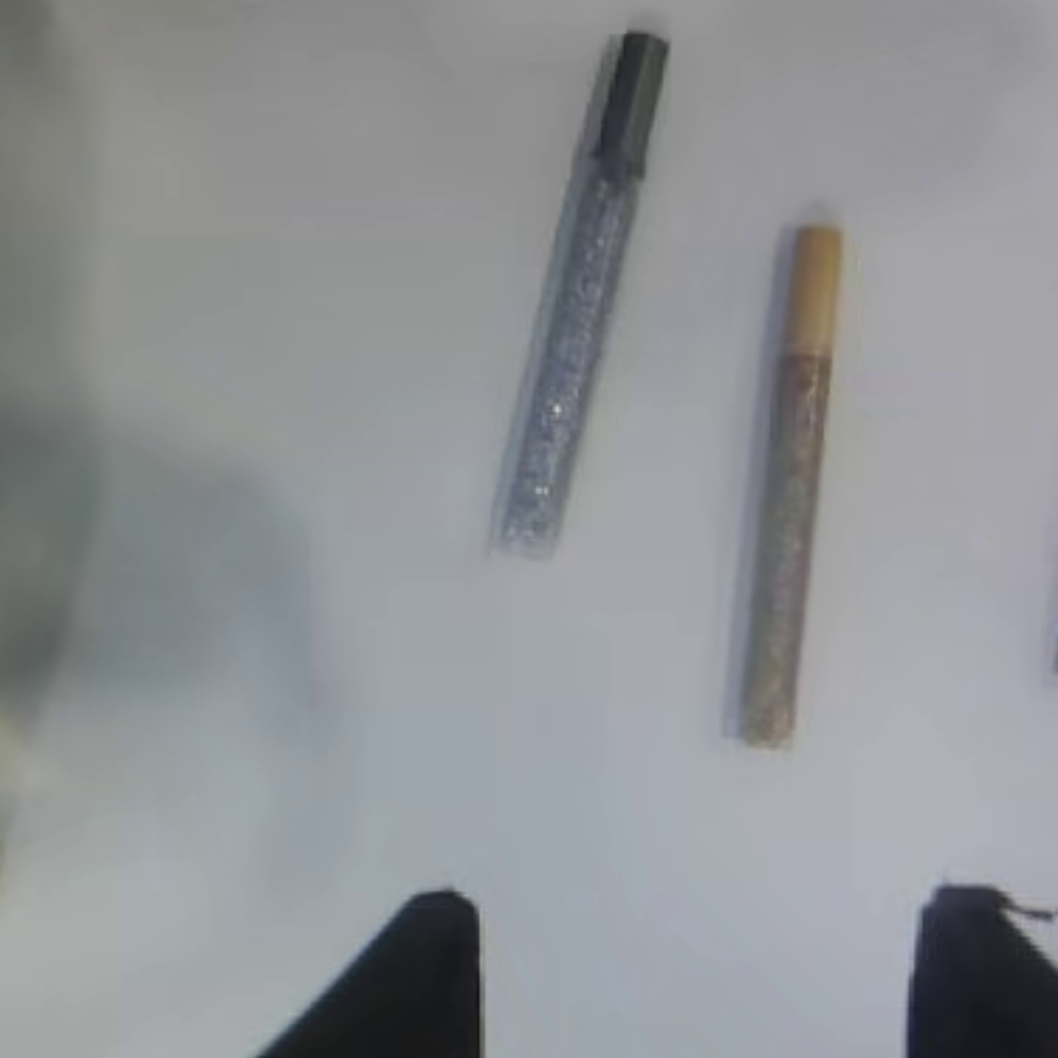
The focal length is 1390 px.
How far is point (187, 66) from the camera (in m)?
0.335
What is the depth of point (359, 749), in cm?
34.2
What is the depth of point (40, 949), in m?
0.336
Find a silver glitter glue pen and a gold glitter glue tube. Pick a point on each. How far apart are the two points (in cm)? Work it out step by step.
Silver glitter glue pen: pixel (605, 184), depth ≈ 33.8 cm
Gold glitter glue tube: pixel (799, 410), depth ≈ 34.4 cm
Gap in the image plane ≈ 7.2 cm
Depth gap = 34.4 − 33.8 = 0.6 cm
Distance = √(gap in the image plane² + depth gap²) = √(7.2² + 0.6²) = 7.2 cm
